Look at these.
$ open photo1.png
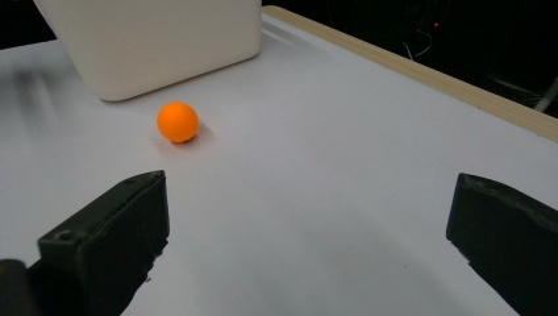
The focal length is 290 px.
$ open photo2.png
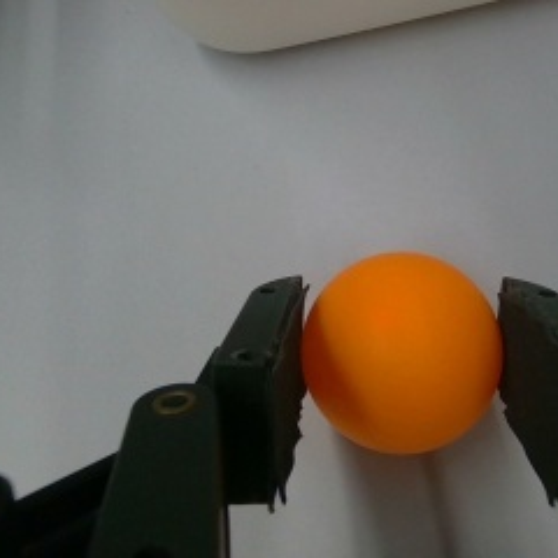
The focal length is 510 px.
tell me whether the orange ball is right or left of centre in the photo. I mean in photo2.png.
right
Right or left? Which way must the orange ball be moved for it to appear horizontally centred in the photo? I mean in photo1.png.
right
